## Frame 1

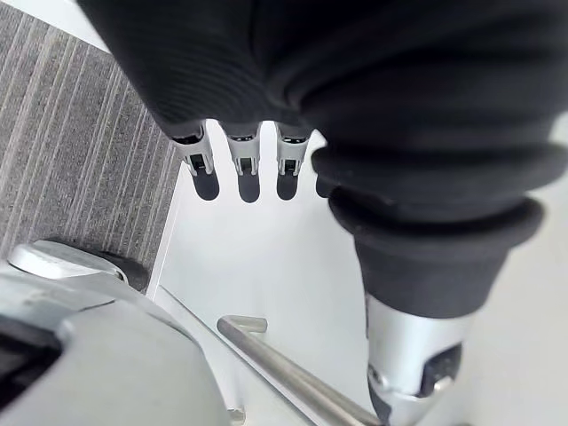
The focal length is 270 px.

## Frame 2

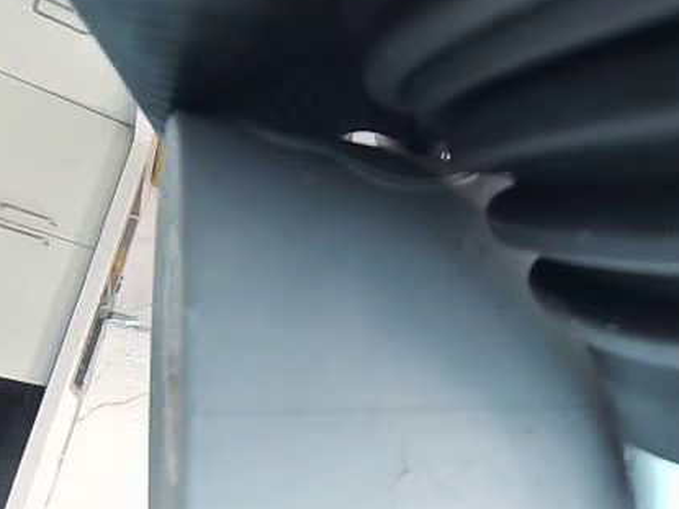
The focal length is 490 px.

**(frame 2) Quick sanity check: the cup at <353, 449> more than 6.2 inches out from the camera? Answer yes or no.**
No.

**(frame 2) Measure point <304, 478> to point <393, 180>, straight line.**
2 inches or so.

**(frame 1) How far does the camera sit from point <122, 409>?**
Its depth is about 4 inches.

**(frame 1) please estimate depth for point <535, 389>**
It's 4 inches away.

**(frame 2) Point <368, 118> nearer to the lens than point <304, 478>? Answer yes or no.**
No.

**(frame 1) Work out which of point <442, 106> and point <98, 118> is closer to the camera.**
That would be point <442, 106>.

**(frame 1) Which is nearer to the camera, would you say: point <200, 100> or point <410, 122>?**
Looks like point <410, 122>.

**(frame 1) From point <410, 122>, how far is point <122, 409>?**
Best guess: 5 inches.

